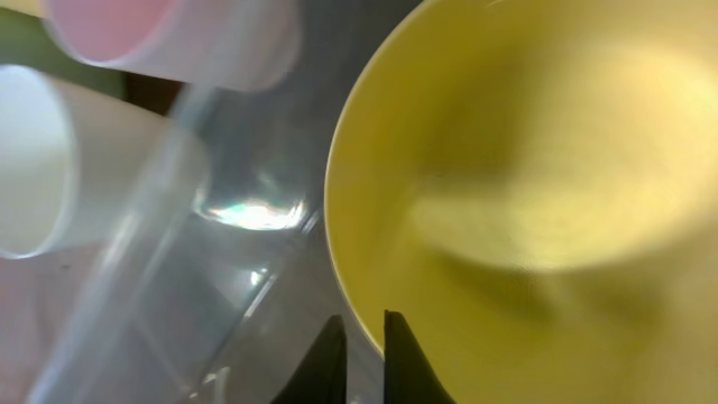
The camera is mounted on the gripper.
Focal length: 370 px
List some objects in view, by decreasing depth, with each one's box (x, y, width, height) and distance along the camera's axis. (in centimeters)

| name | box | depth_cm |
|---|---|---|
| clear plastic container | [27, 0, 391, 404] | 22.0 |
| white cup | [0, 65, 208, 194] | 13.9 |
| pink cup | [44, 0, 257, 90] | 12.6 |
| yellow bowl | [325, 0, 393, 404] | 11.5 |

